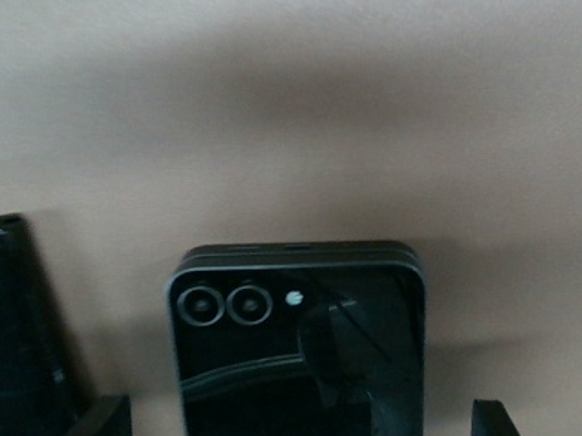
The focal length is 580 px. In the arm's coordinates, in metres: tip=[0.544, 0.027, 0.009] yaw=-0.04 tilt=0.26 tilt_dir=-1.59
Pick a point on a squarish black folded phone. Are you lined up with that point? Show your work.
Squarish black folded phone: pixel (298, 371)
Where the gripper would land: (303, 406)
Error right in the picture ≈ 0.000 m
Error up in the picture ≈ 0.012 m
Picture right, in the arm's axes = (cos(yaw), sin(yaw)) = (cos(-0.04), sin(-0.04)) = (0.999, -0.040)
Picture up, in the arm's axes = (-sin(yaw), cos(yaw)) = (0.040, 0.999)
Move = error right × picture right + error up × picture up = 0.000 × (0.999, -0.040) + 0.012 × (0.040, 0.999) = (0.000, 0.012) m
New position = tip + move = (0.544, 0.027) + (0.000, 0.012) = (0.544, 0.039) m
Length of the move = √(0.000² + 0.012²) = 0.012 m
Lined up (within 0.02 m)? 0.012 < 0.02, so yes
